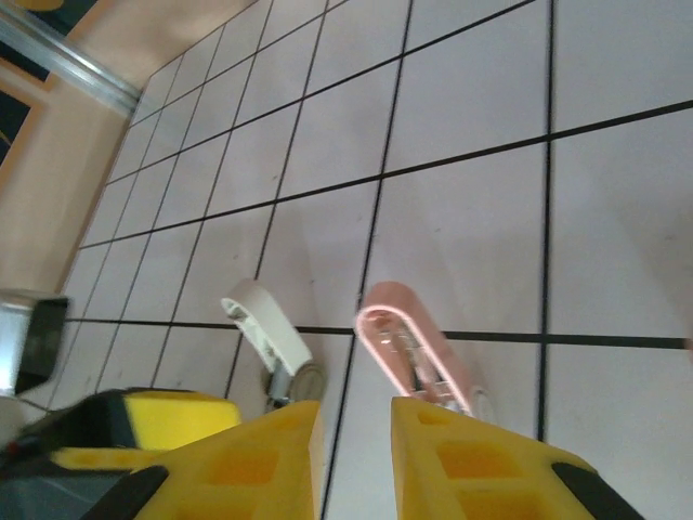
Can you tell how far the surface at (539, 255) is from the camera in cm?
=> About 19.1 centimeters from the camera.
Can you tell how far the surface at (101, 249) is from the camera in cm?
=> About 53.4 centimeters from the camera.
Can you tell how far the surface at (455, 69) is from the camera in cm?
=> About 26.6 centimeters from the camera.
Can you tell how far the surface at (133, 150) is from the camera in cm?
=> About 60.0 centimeters from the camera.
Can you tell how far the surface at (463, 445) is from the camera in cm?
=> About 7.0 centimeters from the camera.
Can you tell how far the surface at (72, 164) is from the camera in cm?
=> About 65.8 centimeters from the camera.
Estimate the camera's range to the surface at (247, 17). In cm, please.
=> Maybe 51.3 centimeters.
